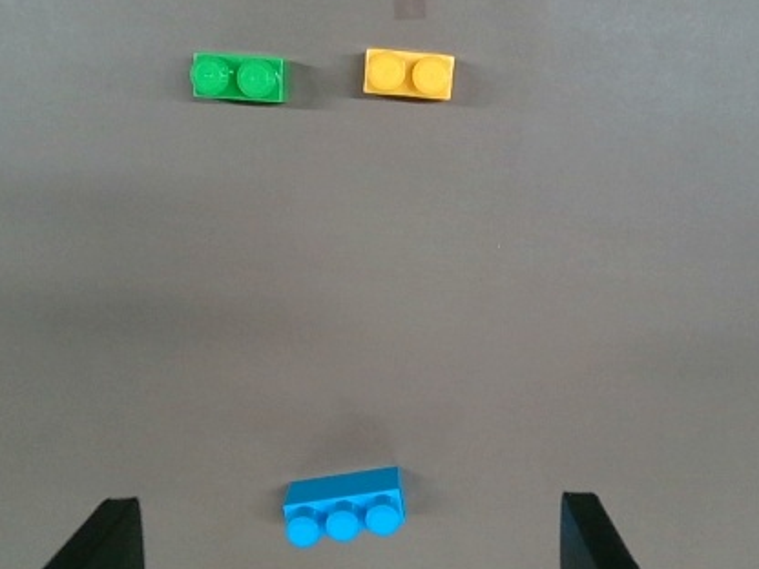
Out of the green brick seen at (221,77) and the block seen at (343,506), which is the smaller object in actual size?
The green brick
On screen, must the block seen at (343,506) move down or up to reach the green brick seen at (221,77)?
Up
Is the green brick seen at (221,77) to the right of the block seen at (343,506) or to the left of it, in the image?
Left
